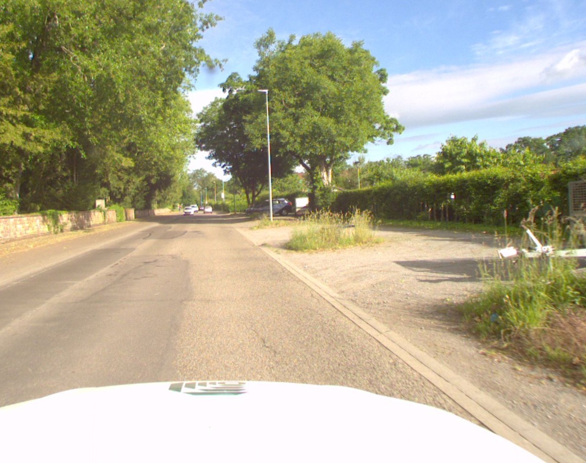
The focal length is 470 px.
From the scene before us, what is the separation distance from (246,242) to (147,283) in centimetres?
978

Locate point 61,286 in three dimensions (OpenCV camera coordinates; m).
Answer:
(-4.43, 1.06, 8.42)

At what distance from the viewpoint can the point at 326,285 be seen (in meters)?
8.93

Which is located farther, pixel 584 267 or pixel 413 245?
pixel 413 245

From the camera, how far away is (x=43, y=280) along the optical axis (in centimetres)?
919

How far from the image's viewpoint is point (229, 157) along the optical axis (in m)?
58.1

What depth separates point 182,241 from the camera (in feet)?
63.9

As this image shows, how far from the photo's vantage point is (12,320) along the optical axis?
5.88 meters

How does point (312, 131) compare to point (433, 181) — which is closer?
point (433, 181)

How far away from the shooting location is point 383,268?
1010cm

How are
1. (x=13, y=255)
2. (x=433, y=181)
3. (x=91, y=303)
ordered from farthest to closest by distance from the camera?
(x=433, y=181) > (x=13, y=255) > (x=91, y=303)

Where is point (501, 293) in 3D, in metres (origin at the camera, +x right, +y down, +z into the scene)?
(2.32, 0.69, 6.11)

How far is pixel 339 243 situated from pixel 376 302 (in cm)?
721

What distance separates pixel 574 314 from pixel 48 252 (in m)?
14.4

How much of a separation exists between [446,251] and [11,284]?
9.81m

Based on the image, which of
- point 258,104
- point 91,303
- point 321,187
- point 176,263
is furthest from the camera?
point 321,187

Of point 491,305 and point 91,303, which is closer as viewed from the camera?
point 491,305

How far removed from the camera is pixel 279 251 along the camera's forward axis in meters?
14.7

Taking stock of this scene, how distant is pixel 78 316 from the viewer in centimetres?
618

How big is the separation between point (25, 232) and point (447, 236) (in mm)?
18657

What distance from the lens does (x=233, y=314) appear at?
6515mm

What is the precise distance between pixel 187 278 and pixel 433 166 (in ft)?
61.9

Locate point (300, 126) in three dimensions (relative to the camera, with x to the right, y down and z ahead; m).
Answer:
(0.26, -6.80, 31.10)
